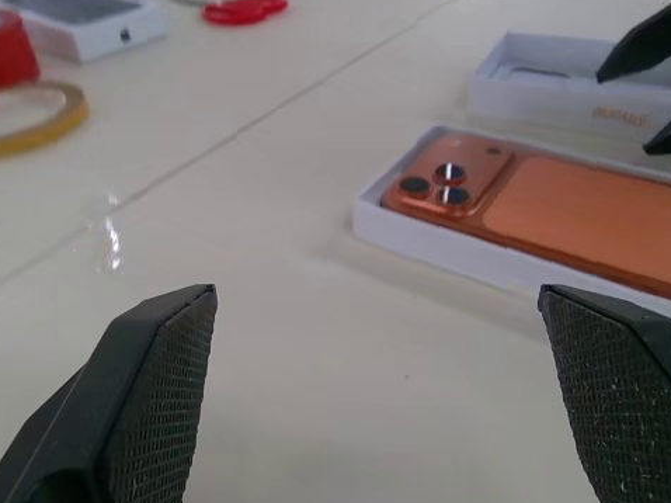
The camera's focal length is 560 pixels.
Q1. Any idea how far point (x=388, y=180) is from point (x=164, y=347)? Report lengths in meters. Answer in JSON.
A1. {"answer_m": 0.203}

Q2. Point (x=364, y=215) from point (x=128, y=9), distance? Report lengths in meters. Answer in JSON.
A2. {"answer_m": 0.386}

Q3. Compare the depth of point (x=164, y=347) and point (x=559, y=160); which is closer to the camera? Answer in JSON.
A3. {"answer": "point (x=164, y=347)"}

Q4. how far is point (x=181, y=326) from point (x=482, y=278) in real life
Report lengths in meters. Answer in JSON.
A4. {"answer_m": 0.172}

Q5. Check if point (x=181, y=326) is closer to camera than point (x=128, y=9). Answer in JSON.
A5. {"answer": true}

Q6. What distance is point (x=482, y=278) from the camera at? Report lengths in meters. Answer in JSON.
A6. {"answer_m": 0.233}

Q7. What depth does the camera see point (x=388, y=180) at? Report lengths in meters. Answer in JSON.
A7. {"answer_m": 0.266}

